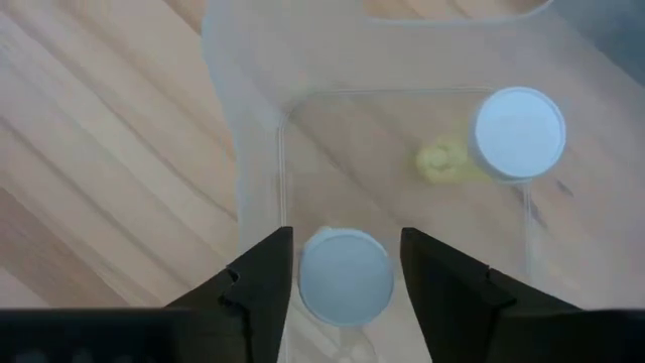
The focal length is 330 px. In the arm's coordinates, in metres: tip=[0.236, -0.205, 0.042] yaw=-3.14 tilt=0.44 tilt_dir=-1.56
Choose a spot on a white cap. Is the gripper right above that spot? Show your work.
White cap: at (346, 277)
Going straight down, the gripper lands at: (351, 238)
Gap right in the picture: about -0.003 m
Gap up in the picture: about -0.009 m
Picture right, in the arm's axes = (cos(yaw), sin(yaw)) = (cos(-3.14), sin(-3.14)) = (-1.000, -0.002)
Picture up, in the arm's axes = (-sin(yaw), cos(yaw)) = (0.002, -1.000)
Move = gap right * picture right + gap up * picture up = -0.003 * (-1.000, -0.002) + (-0.009) * (0.002, -1.000) = (0.003, 0.009) m
New position = tip + move = (0.236, -0.205) + (0.003, 0.009) = (0.239, -0.196) m
Distance to move = sqrt(0.003^2 + 0.009^2) = 0.009 m
Lined up (within 0.02 m)? 0.009 < 0.02, so yes
